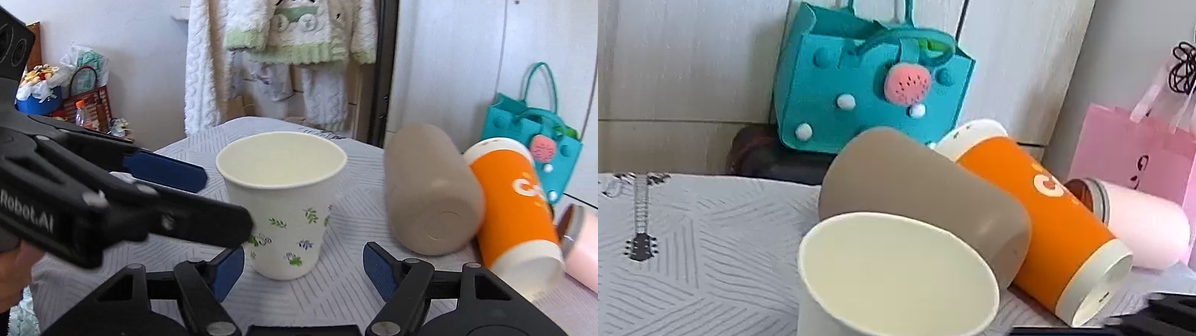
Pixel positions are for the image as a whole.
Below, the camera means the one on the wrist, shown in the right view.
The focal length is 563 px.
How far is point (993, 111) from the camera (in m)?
1.209
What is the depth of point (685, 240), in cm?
30.5
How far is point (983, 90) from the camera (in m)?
1.168
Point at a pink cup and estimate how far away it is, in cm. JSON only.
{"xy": [1140, 223], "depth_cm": 39.4}
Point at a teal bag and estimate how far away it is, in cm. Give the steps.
Position in the image: (870, 80)
Edges: (778, 123), (925, 28)
Apparent size = √((925 − 778)² + (123 − 28)²) = 175 px
Real size ≈ 26.6 cm
Distance = focal length × real size ÷ apparent size = 563 × 26.6 ÷ 175 = 85.6 cm
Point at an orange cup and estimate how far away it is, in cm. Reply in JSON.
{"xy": [1042, 230], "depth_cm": 31.7}
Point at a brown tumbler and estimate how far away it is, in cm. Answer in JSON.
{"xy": [923, 200], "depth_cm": 28.6}
